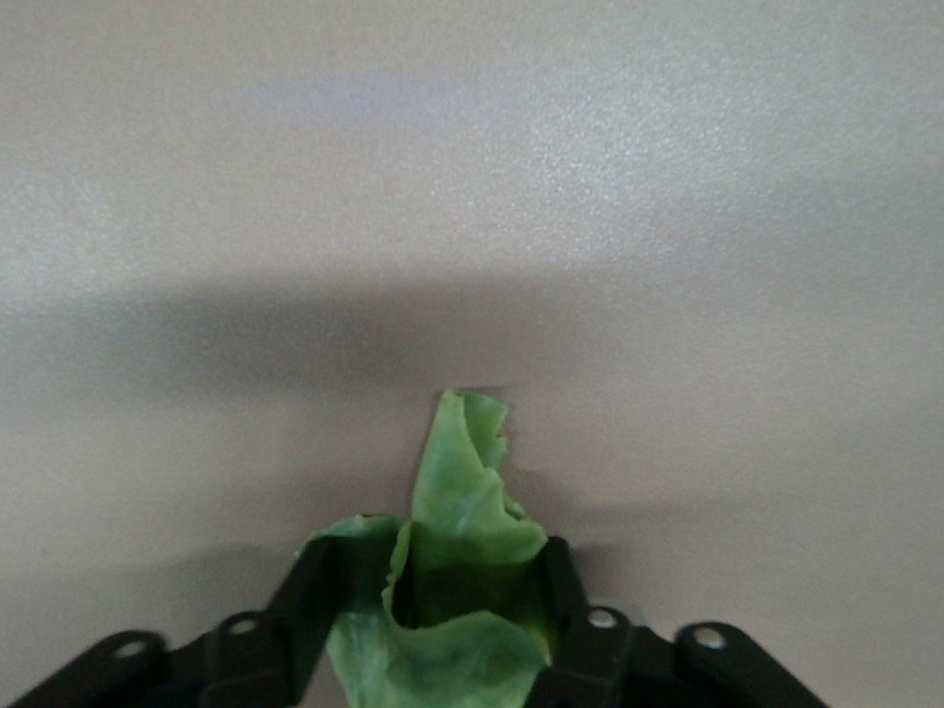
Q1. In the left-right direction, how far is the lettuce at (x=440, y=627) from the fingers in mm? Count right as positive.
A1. 3

